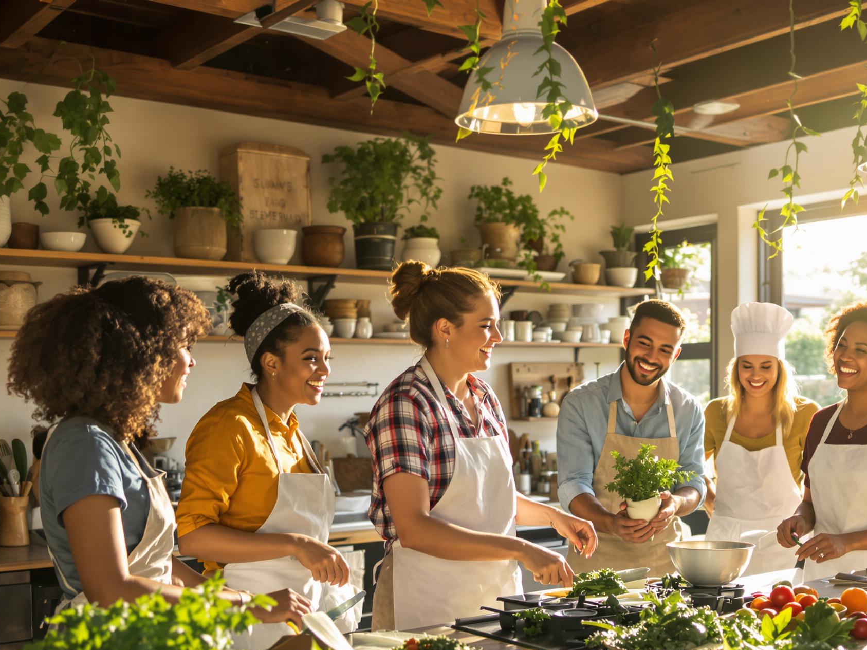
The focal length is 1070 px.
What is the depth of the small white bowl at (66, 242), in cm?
463.3
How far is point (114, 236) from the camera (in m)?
4.746
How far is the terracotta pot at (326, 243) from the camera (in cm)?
536.3
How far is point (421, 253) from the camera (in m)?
5.691
